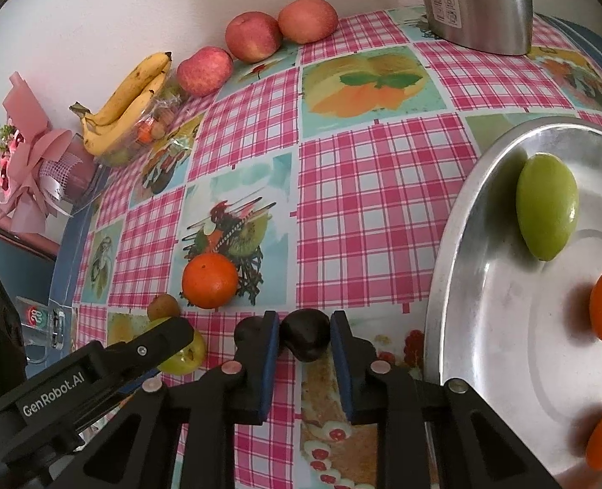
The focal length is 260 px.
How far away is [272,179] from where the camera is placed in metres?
0.19

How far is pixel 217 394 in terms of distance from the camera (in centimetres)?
6.3

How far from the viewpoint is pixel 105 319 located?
9.22 inches

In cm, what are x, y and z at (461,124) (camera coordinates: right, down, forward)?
(10.9, -8.3, 13.9)

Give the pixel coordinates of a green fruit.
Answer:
[548,212]

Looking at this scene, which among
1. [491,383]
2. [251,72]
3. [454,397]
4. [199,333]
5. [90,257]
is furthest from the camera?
[90,257]

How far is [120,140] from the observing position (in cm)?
29.4

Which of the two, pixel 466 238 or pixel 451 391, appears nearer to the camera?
pixel 451 391

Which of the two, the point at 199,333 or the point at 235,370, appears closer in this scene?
the point at 235,370

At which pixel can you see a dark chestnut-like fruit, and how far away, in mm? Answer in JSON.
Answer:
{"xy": [305, 338], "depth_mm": 117}

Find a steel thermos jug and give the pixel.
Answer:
(478, 4)

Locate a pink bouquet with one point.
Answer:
(32,160)

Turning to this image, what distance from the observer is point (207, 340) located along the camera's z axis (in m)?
0.17

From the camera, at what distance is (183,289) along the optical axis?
153 millimetres

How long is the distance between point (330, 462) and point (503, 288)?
0.13 m

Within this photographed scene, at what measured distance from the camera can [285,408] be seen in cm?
12.7

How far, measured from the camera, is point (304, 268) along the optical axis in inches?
6.01

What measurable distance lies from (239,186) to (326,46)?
0.661 feet

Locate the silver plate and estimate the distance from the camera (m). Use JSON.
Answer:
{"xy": [463, 257], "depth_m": 0.094}

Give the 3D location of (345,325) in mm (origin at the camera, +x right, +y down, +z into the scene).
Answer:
(19, 34, 105)

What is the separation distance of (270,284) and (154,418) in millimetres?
113

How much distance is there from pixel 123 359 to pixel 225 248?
0.369ft
